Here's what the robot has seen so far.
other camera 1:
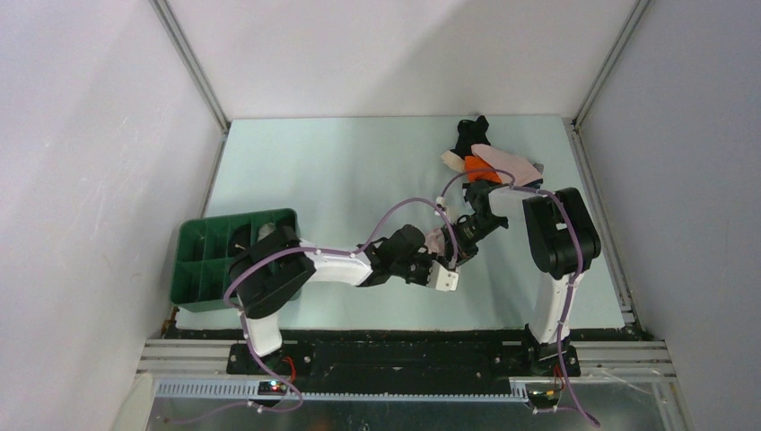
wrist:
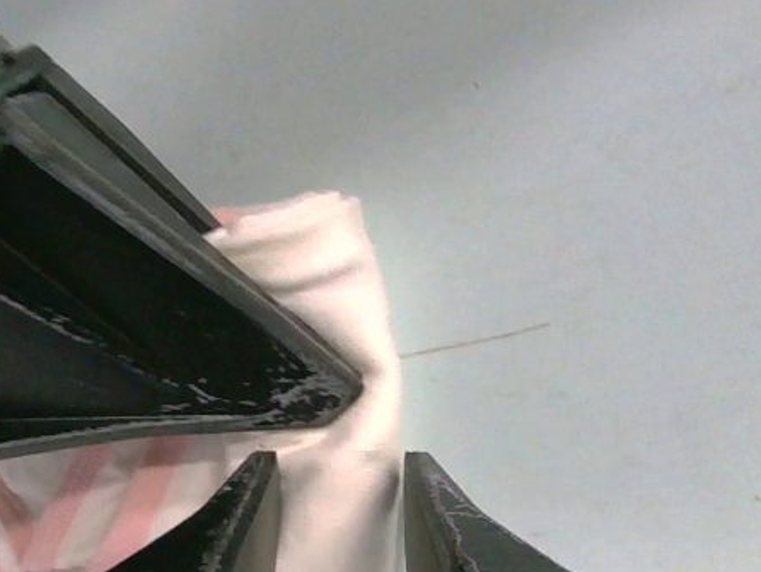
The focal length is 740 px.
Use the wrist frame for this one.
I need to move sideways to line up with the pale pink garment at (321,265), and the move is 4mm left.
